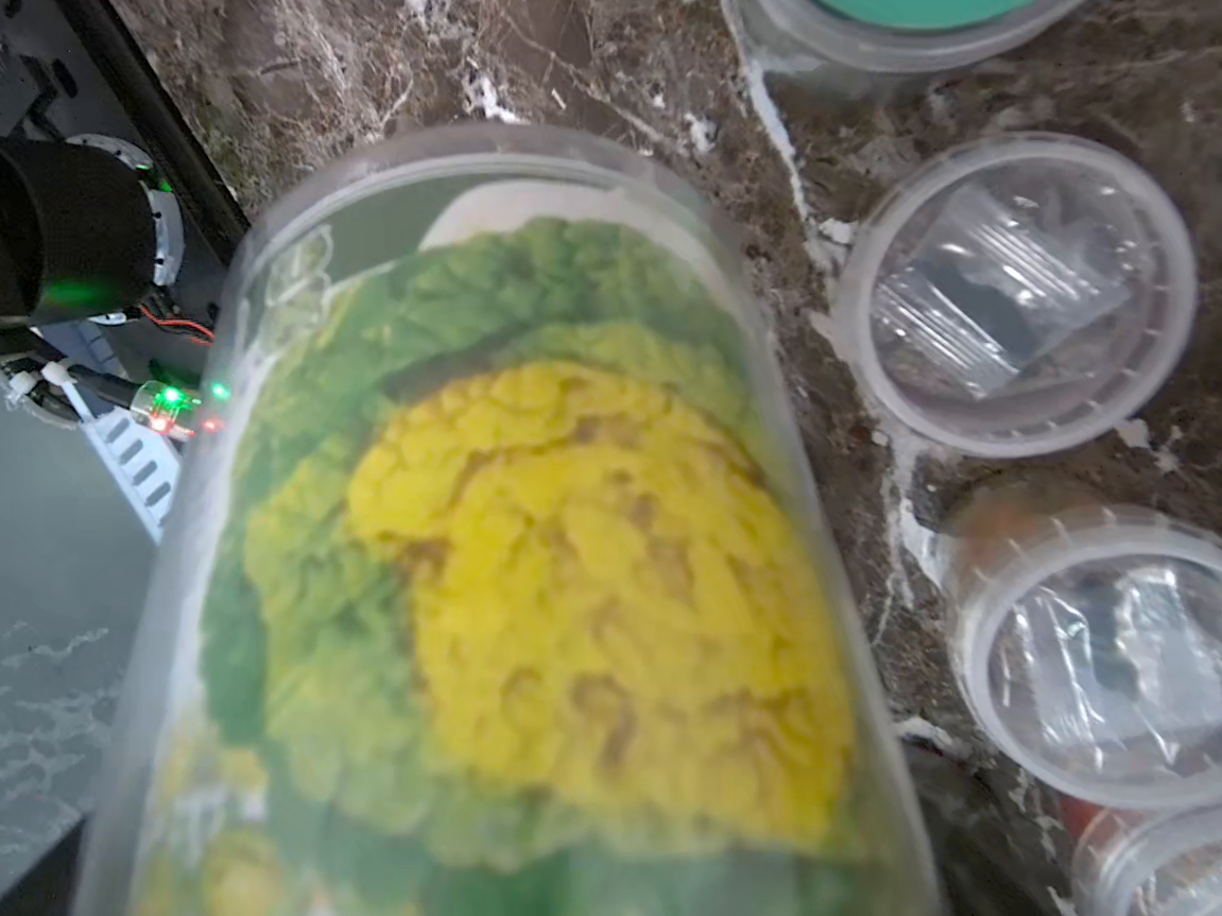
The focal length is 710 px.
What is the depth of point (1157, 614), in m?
0.169
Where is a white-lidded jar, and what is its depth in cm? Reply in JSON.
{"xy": [1018, 286], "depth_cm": 16.3}
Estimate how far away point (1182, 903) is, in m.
0.179
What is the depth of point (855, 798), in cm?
6.0
